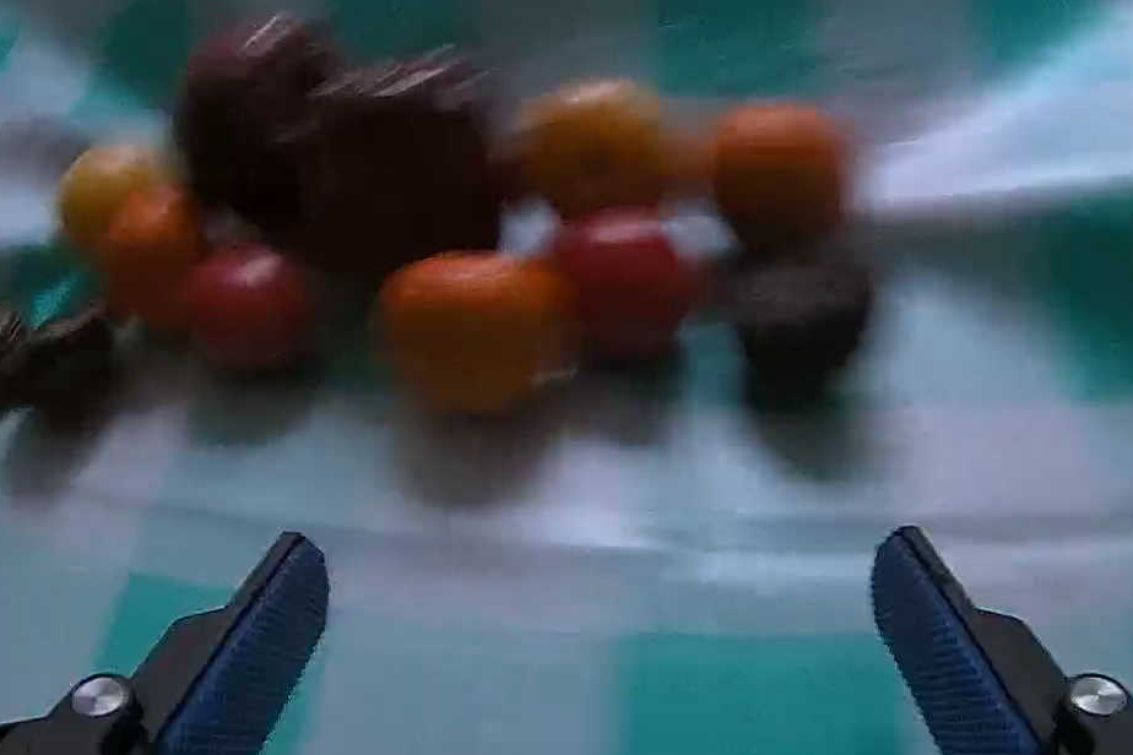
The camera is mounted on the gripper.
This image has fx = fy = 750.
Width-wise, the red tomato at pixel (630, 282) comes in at 2.8cm.
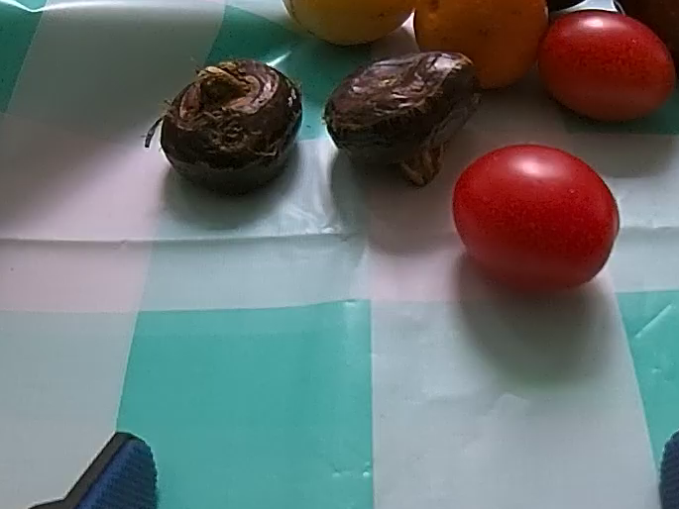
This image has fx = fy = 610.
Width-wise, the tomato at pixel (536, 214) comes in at 3.5cm.
